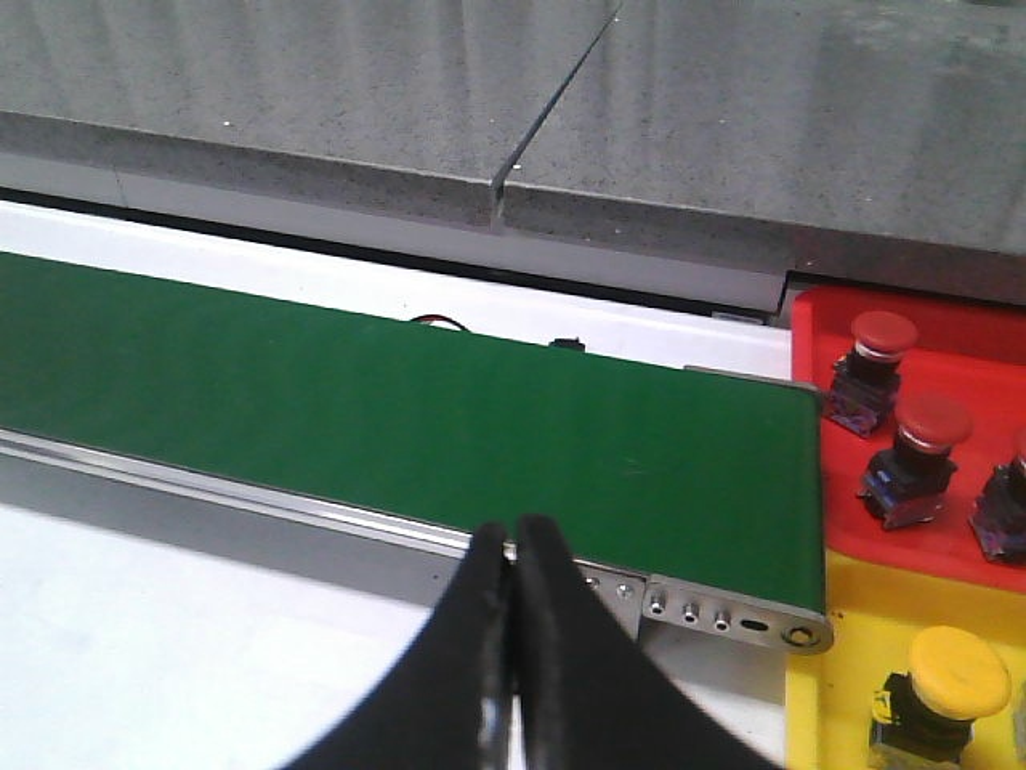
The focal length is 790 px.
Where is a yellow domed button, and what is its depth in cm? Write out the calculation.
Pixel: (959, 677)
Opposite edges: (960, 629), (960, 719)
Apparent span = 719 - 629 = 90 px
Real span ≈ 3.6 cm
Distance from the camera = focal length · real span / apparent span = 790 · 3.6 / 90 = 31.6 cm
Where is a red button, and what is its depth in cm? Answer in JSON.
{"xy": [938, 421], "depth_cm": 42.1}
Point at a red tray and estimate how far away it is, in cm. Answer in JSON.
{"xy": [967, 356], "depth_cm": 57.9}
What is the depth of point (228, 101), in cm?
71.0
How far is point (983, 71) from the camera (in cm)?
78.0
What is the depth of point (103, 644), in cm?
41.2
